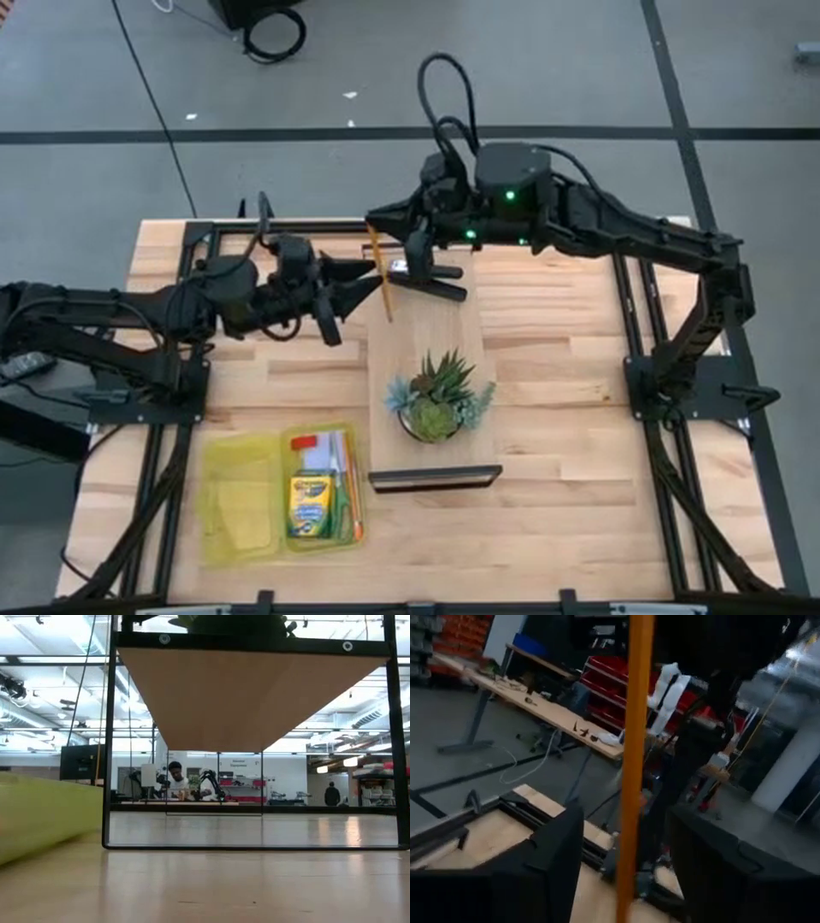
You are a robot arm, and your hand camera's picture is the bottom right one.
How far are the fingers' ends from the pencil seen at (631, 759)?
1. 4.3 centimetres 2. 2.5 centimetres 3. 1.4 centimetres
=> 2
